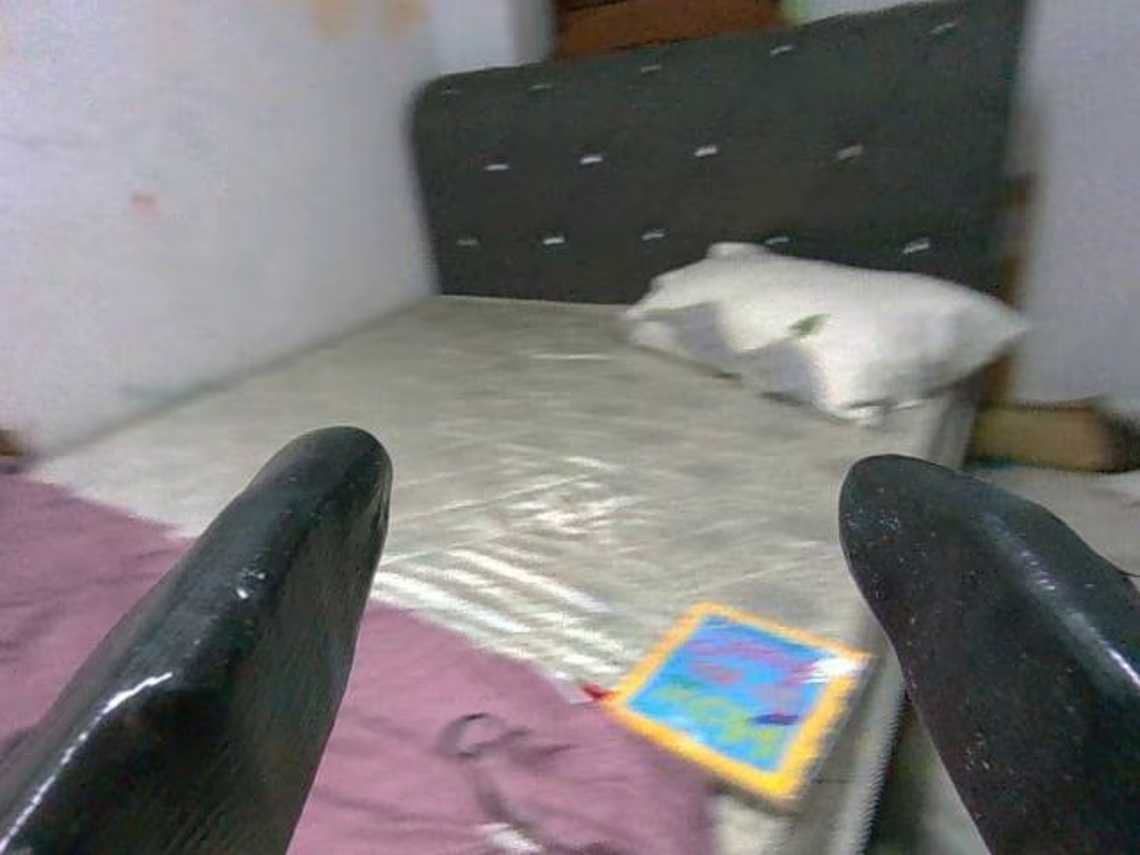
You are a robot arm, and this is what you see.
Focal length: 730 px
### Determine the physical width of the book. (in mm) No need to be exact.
~159 mm

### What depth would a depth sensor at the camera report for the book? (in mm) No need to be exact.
~586 mm

